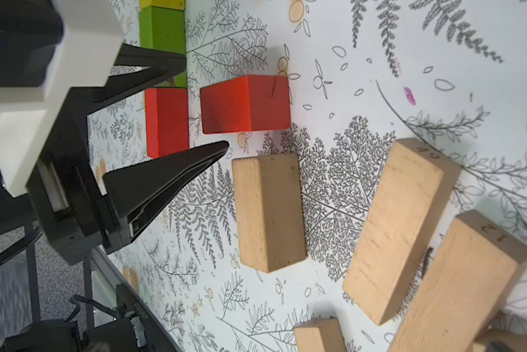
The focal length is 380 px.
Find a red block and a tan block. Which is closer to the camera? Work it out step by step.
Red block: at (246, 104), depth ≈ 20.8 cm
Tan block: at (418, 178), depth ≈ 14.6 cm
Compare the depths: 14.6 < 20.8
Closer to the camera: tan block
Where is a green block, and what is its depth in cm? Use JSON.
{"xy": [160, 22], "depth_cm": 31.2}
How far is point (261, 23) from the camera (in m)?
0.241
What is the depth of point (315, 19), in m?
0.203
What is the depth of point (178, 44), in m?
0.323
